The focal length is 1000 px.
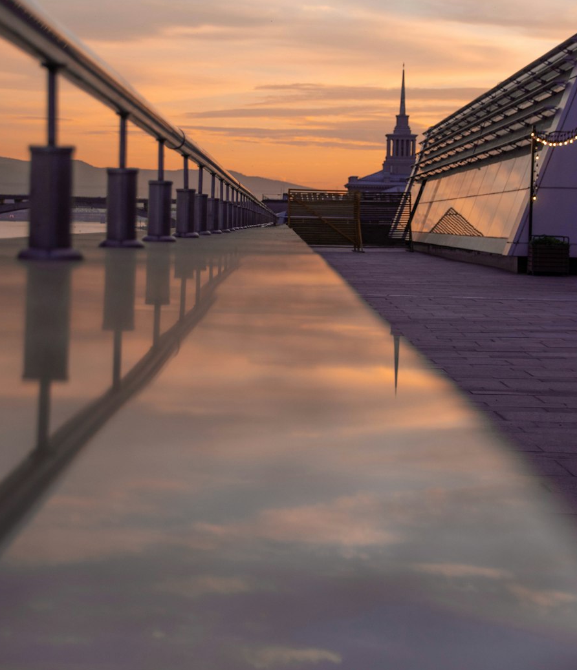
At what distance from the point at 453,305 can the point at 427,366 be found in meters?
9.12

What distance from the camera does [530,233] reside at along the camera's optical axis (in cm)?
2396

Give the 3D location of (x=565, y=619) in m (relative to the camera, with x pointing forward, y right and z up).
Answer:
(1.55, 0.43, -0.44)

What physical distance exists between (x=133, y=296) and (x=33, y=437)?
4.16m

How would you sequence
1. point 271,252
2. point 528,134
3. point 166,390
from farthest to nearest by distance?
point 528,134 → point 271,252 → point 166,390

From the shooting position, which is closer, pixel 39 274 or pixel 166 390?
pixel 166 390

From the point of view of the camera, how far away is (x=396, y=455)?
103 inches

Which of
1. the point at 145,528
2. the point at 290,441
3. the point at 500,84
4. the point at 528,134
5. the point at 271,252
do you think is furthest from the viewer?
the point at 500,84

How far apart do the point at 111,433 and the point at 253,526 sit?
2.73 feet

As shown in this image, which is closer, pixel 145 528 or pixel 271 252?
pixel 145 528

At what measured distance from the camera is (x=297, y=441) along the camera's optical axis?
2.69 m

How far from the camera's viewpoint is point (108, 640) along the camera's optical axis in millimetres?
1366

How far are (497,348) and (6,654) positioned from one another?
7.29 metres

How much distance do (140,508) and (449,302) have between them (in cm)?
1239

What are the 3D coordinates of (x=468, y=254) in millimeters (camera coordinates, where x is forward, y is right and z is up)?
(31353, 5629, 2507)

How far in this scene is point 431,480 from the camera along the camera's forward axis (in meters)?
2.37

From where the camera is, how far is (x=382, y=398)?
3.48 metres

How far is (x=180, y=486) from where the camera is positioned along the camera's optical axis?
7.09 ft

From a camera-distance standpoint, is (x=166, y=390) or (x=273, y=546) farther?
(x=166, y=390)

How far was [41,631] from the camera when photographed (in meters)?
1.37

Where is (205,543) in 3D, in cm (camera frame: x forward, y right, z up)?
(177, -15, -37)

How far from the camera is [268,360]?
4.16m

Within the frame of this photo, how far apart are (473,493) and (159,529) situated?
799mm
